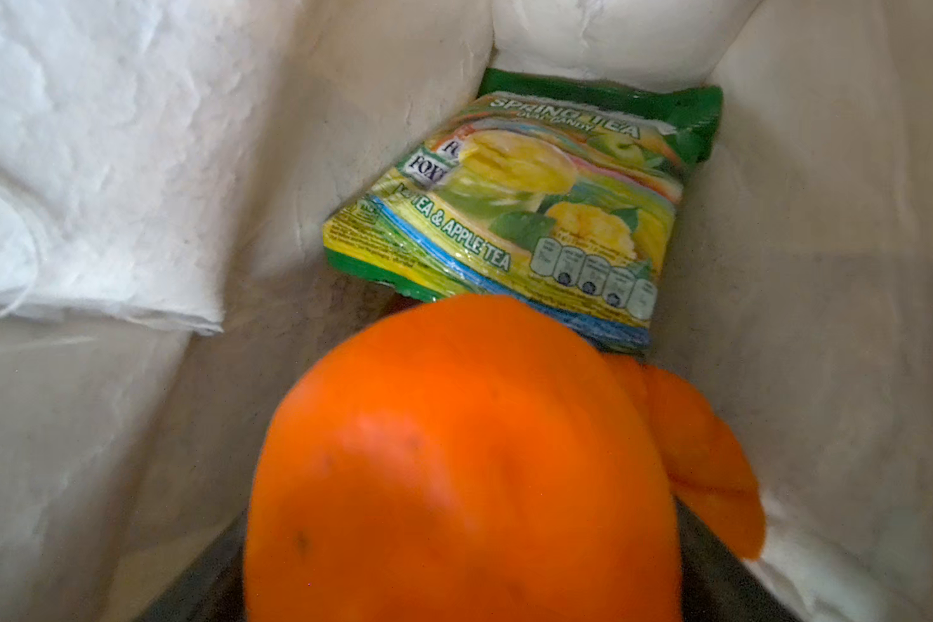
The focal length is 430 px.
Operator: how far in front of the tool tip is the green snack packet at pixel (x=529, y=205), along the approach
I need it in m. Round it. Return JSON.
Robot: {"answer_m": 0.08}
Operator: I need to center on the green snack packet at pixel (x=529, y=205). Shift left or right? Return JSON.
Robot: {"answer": "right"}
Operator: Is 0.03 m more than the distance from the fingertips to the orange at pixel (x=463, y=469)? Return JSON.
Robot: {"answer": false}
